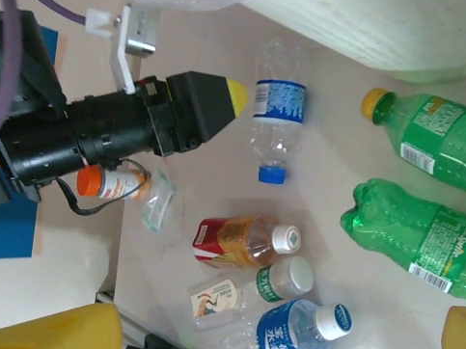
1. how far away is the white-capped bottle seen at [222, 299] from the green bottle seen at [447, 248]
Round it.
25 cm.
2. Judging by the image, how wide do you think the white-capped bottle seen at [222, 299] is? Round it.
5 cm.
